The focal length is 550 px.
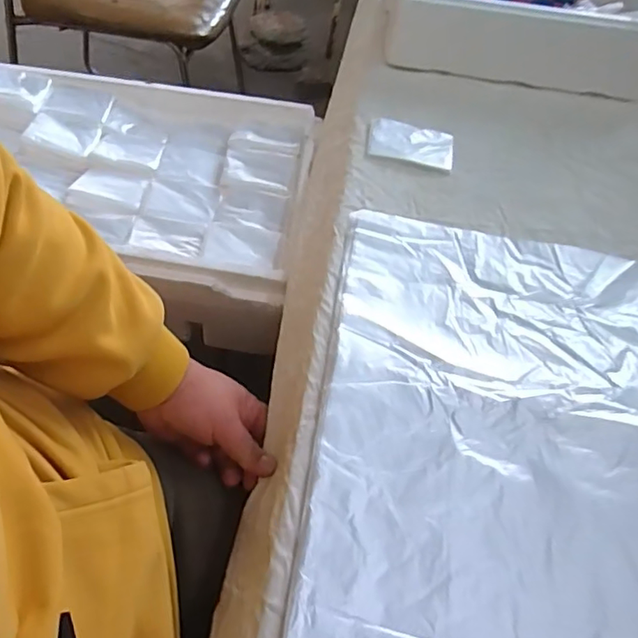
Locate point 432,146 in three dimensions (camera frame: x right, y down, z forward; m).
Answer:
(0.113, -0.184, 0.611)

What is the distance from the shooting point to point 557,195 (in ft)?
1.954

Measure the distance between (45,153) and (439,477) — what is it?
0.569 m

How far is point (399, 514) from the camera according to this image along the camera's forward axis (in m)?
0.375

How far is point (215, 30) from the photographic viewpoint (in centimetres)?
111.3

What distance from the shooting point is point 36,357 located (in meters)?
0.352

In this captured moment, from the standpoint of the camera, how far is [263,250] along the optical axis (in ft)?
1.953

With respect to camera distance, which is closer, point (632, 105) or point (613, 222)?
point (613, 222)

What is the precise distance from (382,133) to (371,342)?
272 millimetres

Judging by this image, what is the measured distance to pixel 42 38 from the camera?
1.580m

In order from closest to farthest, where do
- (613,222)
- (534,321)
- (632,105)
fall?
(534,321)
(613,222)
(632,105)

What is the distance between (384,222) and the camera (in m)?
0.528

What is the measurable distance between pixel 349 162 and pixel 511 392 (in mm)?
278

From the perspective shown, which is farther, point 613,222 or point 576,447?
point 613,222

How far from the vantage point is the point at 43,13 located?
1.047 m

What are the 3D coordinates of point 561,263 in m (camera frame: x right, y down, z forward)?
(0.204, -0.050, 0.529)

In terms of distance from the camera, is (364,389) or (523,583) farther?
(364,389)

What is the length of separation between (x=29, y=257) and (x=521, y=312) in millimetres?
386

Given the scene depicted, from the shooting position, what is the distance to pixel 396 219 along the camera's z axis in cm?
53.3

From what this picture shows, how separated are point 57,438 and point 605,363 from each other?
16.39 inches

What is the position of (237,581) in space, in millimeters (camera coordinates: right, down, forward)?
(-57, 173, 366)

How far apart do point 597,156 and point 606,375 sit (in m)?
0.292

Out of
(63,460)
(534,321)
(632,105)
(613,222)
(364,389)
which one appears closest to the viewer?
(63,460)
